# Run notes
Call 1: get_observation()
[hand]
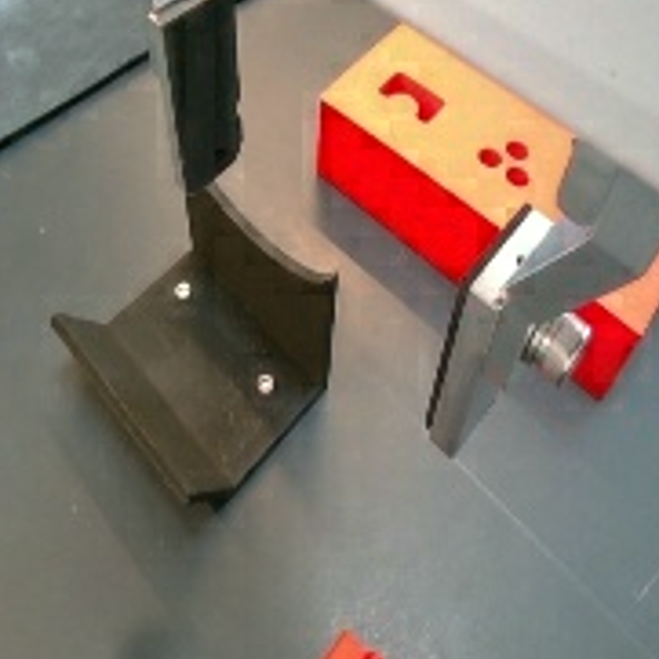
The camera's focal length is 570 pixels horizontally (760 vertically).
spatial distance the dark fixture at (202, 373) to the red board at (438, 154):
0.182 m
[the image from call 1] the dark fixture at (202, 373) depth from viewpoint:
0.333 m
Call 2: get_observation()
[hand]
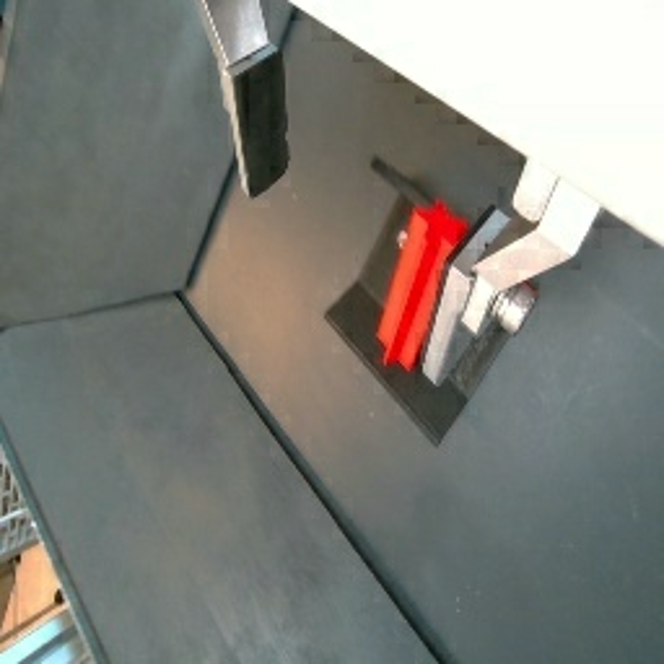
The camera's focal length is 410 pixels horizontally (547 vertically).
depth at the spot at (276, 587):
0.356 m
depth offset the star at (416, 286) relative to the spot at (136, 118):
-0.121 m
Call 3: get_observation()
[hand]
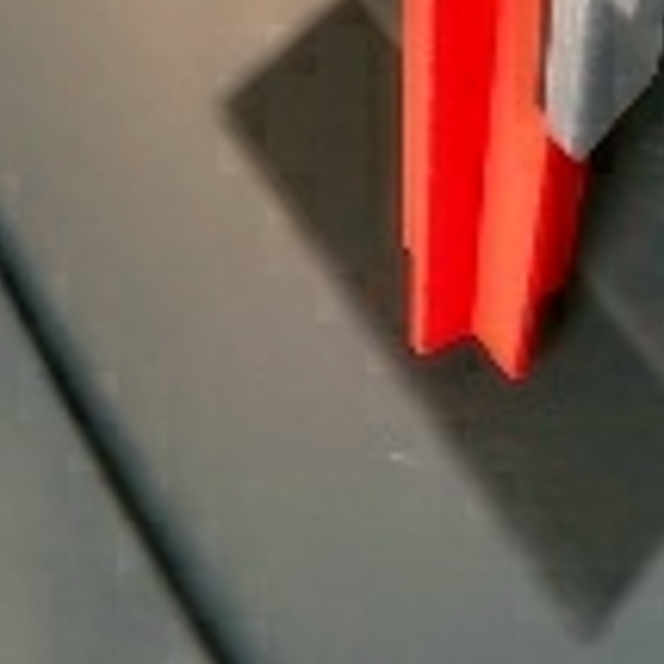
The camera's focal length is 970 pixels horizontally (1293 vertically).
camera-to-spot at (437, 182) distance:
0.170 m
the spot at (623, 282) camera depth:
0.201 m
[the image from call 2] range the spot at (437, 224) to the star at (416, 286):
0.036 m
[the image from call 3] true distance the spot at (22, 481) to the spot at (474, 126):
0.208 m
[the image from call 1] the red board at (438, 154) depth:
0.374 m
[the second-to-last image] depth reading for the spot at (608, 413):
0.276 m
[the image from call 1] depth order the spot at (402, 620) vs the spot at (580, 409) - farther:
the spot at (580, 409)
